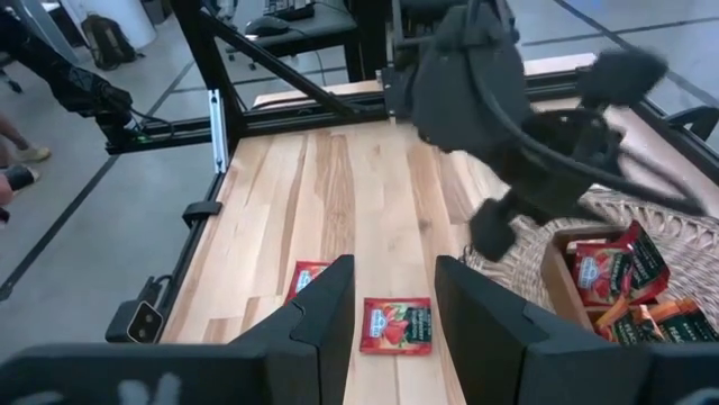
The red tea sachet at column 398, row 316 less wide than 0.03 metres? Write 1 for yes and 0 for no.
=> 0
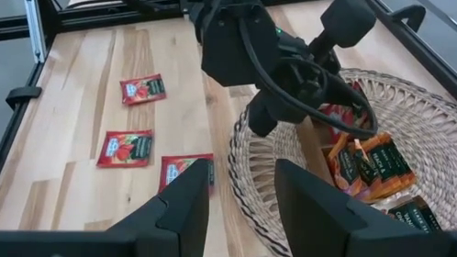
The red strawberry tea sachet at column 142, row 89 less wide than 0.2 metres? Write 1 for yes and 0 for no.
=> 1
